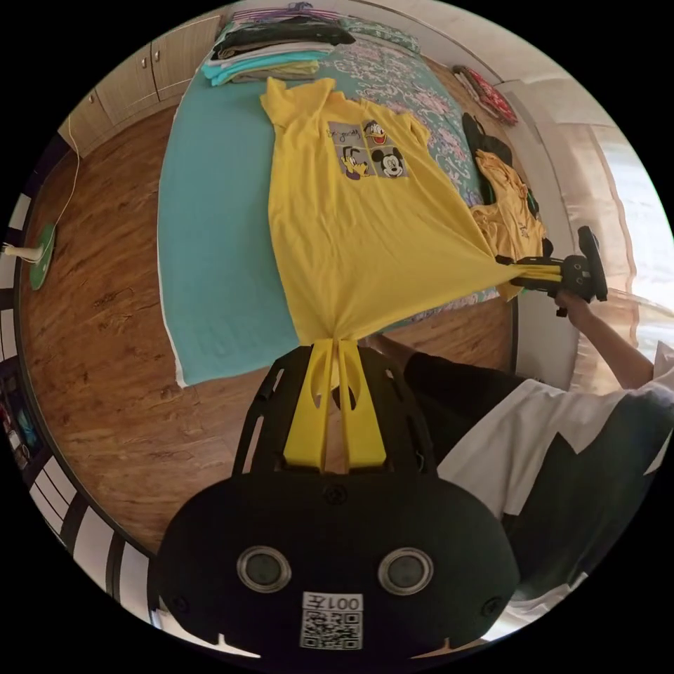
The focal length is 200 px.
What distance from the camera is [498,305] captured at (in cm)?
172.3

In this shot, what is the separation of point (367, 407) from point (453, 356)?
1.729 m

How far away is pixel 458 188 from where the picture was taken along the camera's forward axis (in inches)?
19.56

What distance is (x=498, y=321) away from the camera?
1771 mm

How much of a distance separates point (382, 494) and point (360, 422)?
3.1 centimetres

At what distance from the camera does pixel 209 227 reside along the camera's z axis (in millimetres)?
273

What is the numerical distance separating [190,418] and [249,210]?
117.1 centimetres

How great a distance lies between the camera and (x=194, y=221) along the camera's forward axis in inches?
10.34

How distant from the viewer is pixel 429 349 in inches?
55.06

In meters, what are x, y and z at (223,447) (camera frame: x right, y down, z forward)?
(-0.735, 0.647, 1.001)

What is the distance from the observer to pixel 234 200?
0.284m

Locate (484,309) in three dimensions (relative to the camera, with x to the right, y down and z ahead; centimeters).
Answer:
(139.7, -33.6, 162.2)

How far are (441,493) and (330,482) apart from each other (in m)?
0.035

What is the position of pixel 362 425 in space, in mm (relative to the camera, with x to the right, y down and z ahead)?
(8, 32, 73)

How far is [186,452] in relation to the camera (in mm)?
933

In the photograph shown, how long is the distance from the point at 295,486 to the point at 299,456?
1.4 centimetres

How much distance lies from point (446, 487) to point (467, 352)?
1937 mm

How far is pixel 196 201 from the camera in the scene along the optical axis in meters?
0.258
